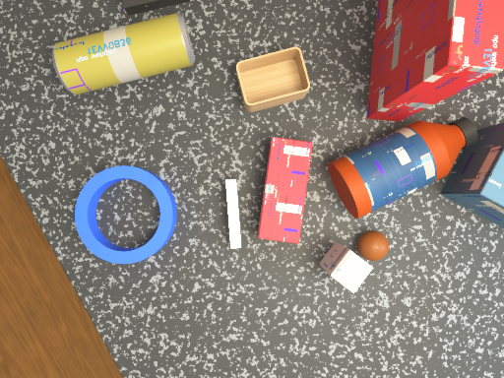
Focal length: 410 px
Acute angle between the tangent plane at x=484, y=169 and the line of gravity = 0°
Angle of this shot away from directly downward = 1°
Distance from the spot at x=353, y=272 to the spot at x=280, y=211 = 9.1 centimetres
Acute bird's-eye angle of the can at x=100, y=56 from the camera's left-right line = 14°
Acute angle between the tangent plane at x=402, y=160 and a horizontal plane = 7°
